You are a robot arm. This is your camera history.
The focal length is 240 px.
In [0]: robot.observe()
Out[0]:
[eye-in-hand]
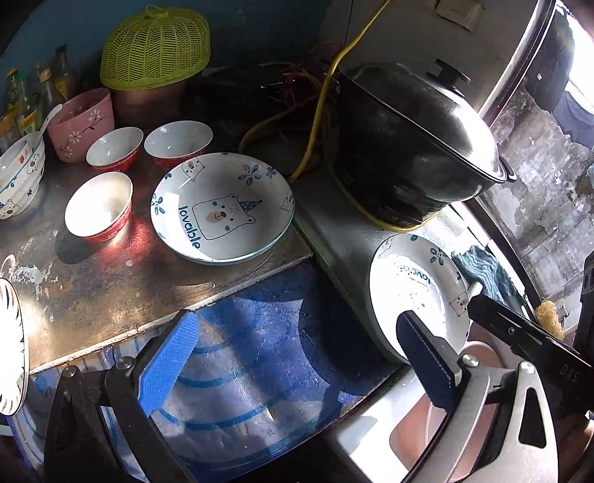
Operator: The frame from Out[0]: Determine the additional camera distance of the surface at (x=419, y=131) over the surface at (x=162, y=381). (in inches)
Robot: 4.9 inches
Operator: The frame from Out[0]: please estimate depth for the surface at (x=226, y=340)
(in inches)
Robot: 9.0 inches
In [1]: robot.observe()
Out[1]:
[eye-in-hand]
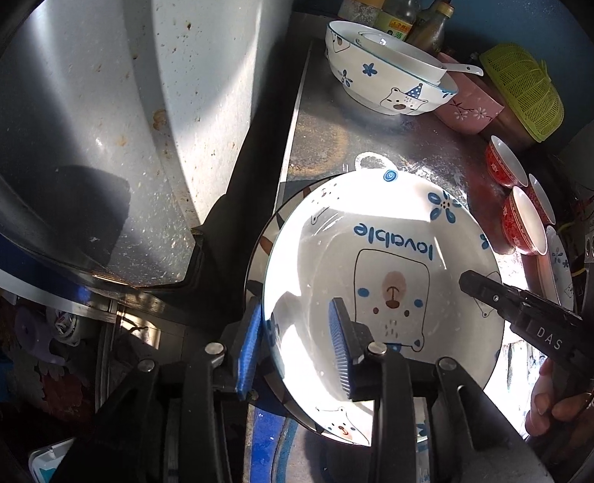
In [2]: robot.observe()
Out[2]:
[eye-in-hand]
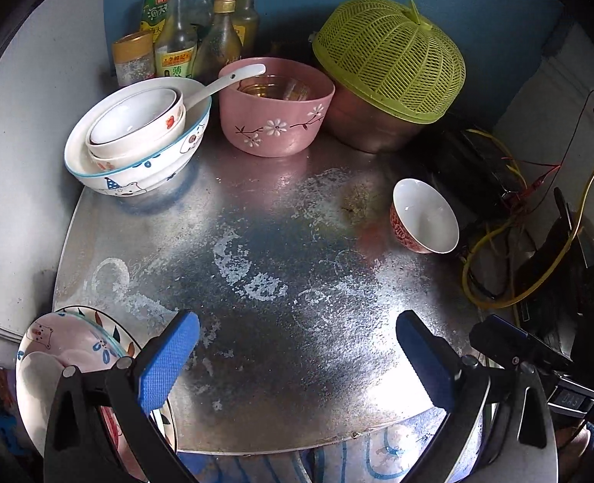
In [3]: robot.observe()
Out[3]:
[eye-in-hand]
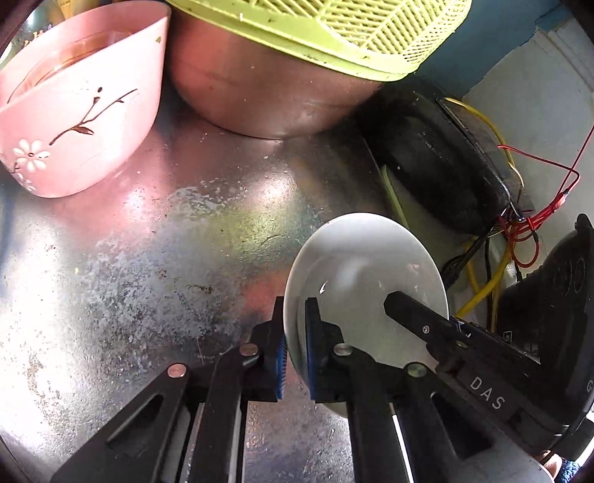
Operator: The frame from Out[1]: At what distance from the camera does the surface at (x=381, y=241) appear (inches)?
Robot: 6.4 inches
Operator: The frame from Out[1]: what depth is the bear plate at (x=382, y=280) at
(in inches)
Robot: 6.1 inches
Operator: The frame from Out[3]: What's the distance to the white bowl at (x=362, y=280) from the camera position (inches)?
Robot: 6.1 inches
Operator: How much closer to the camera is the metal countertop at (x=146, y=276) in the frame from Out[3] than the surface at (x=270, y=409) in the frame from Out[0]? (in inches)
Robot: 2.7 inches
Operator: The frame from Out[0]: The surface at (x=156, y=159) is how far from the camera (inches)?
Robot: 11.0 inches
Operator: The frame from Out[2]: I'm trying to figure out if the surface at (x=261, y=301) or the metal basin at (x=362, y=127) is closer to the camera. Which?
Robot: the surface at (x=261, y=301)
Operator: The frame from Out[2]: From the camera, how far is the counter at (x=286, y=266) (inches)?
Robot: 9.9 inches
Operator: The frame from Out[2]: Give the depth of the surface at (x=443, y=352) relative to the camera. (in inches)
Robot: 2.7 inches
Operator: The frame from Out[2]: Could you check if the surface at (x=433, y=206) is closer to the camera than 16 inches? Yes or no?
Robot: yes
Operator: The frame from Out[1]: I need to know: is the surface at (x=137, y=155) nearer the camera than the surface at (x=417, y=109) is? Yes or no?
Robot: yes
